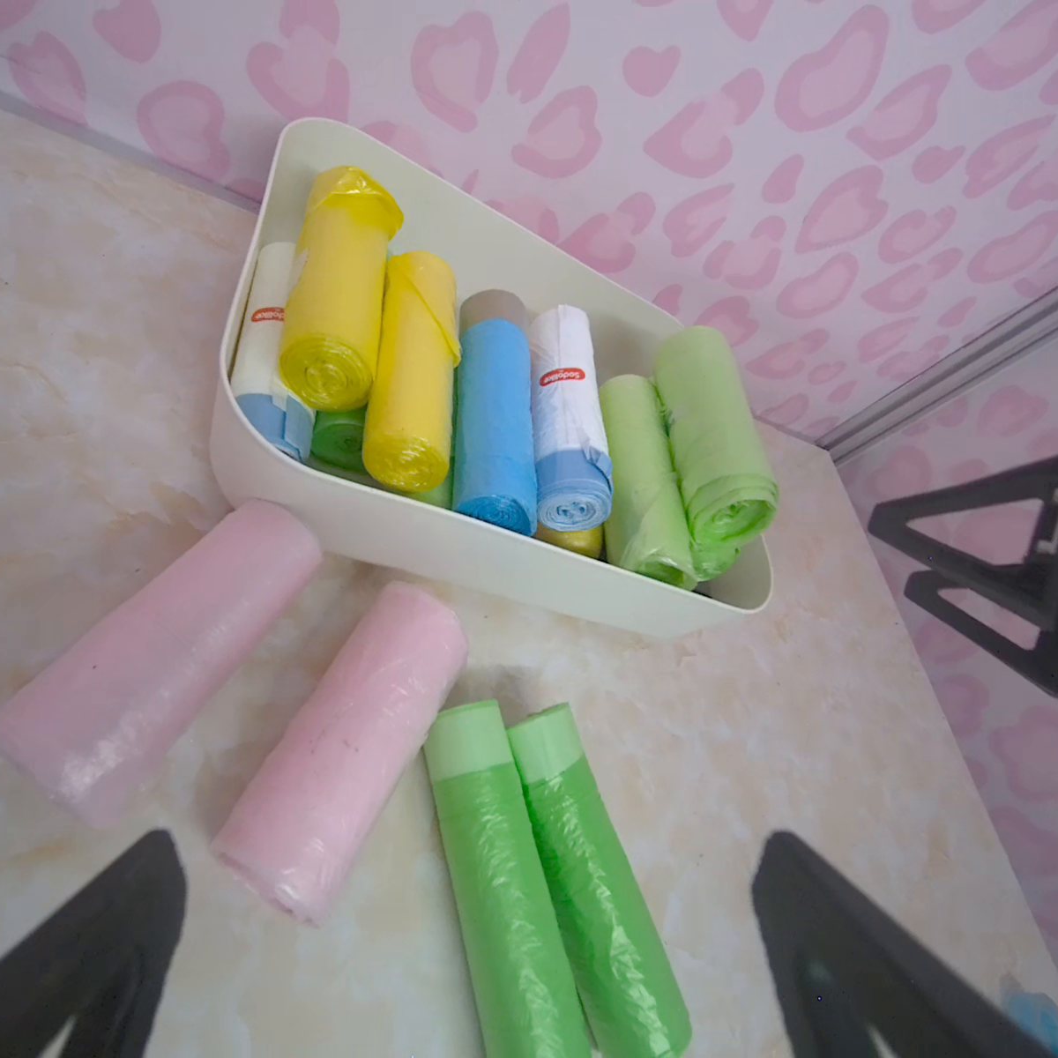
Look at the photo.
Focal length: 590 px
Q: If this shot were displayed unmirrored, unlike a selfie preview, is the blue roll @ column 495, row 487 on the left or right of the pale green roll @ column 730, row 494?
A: left
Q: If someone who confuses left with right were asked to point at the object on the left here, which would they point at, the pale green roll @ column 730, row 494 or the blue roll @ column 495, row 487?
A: the pale green roll
